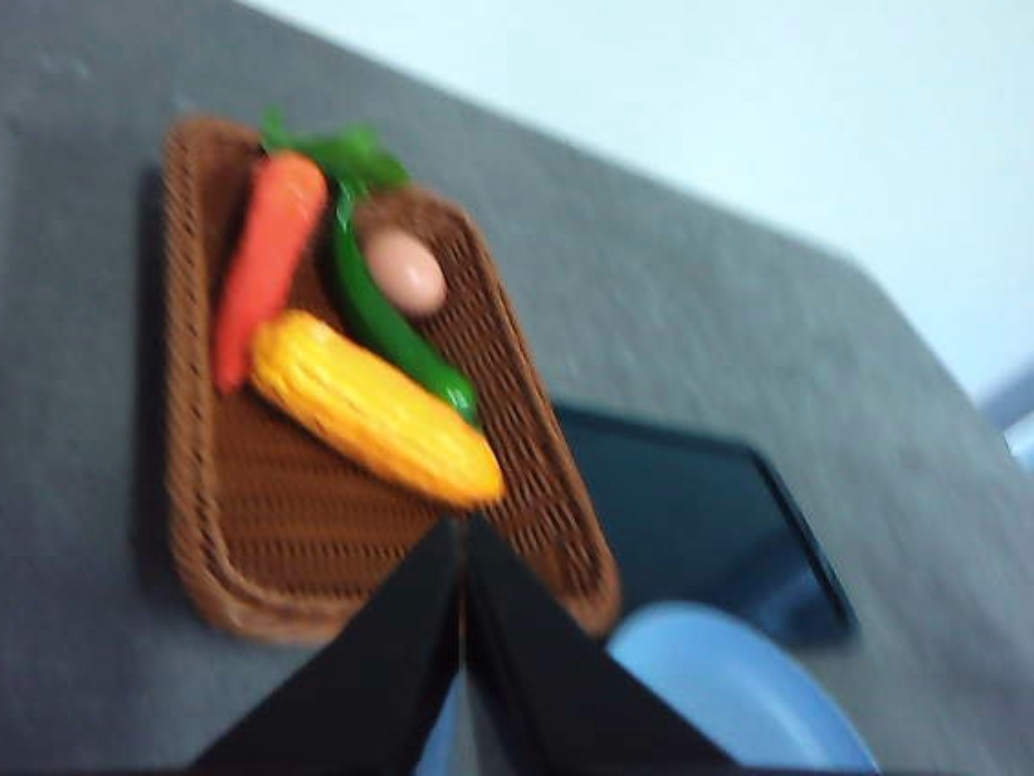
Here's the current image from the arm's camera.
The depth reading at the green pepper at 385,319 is 46 centimetres.
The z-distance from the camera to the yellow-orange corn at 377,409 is 38 centimetres.
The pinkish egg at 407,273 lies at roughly 48 centimetres from the camera.
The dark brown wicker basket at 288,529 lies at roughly 36 centimetres from the camera.
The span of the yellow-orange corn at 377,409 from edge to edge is 5 centimetres.
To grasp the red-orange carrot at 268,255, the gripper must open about 3 centimetres.
